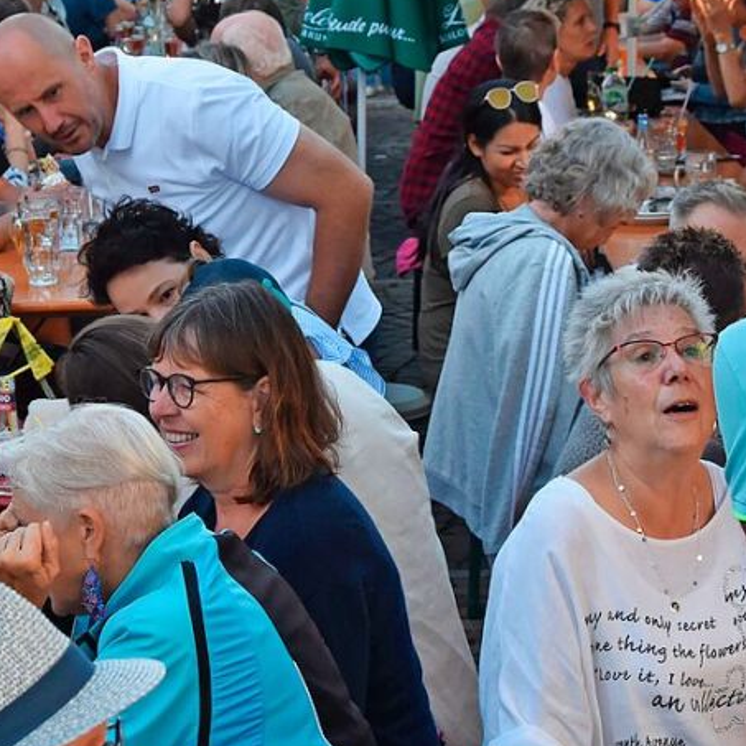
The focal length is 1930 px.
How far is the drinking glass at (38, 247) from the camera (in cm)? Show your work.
Edge pixels: (38, 193), (38, 290)
Real size ≈ 34.3 cm
Apparent size = 290 - 193 = 97 px
Depth = focal length * real size / apparent size = 1930 * 34.3 / 97 = 682.5 cm
